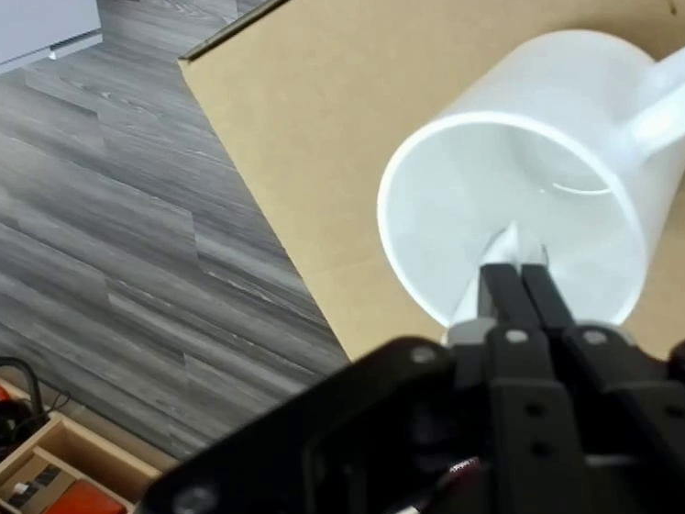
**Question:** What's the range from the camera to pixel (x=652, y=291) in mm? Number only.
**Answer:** 266

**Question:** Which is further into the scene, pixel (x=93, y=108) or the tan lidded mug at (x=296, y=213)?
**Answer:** not in this picture

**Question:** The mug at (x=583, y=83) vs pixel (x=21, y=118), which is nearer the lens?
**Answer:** mug at (x=583, y=83)

